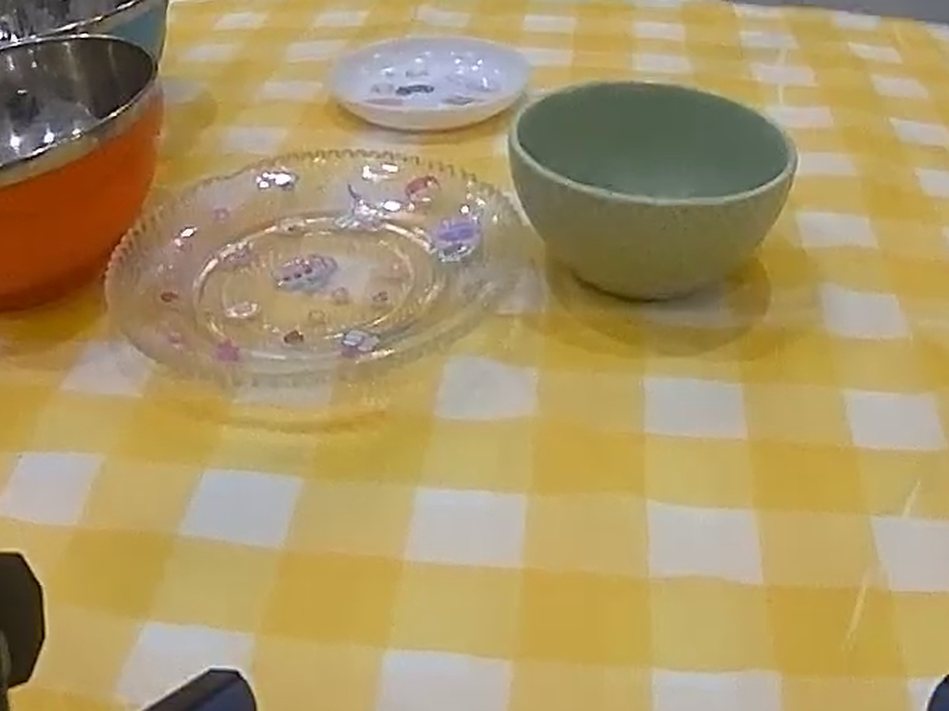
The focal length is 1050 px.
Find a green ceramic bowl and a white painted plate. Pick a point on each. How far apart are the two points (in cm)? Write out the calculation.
Green ceramic bowl: pixel (670, 173), depth ≈ 36.1 cm
White painted plate: pixel (414, 85), depth ≈ 45.2 cm
Gap in the image plane ≈ 12.7 cm
Depth gap = 45.2 - 36.1 = 9.1 cm
Straight-line distance = √(gap in the image plane² + depth gap²) = √(12.7² + 9.1²) = 15.6 cm
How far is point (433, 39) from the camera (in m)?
0.474
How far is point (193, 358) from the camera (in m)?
0.293
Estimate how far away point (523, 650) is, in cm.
23.2
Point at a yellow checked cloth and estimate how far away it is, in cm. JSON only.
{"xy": [593, 634], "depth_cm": 23.6}
